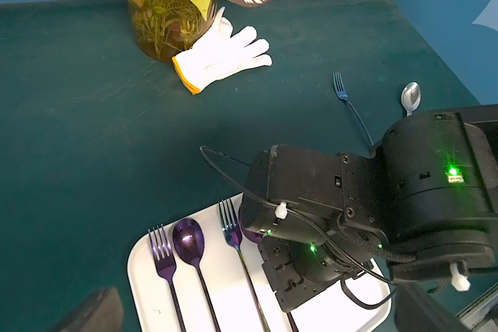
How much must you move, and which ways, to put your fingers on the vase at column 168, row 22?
left 14.1 centimetres / up 2.0 centimetres / forward 40.8 centimetres

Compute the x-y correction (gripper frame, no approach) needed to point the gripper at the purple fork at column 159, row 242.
left 12.2 centimetres / down 19.4 centimetres

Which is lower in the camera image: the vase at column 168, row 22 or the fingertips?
the fingertips

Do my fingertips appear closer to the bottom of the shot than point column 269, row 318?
no

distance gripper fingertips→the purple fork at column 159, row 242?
30.1 centimetres

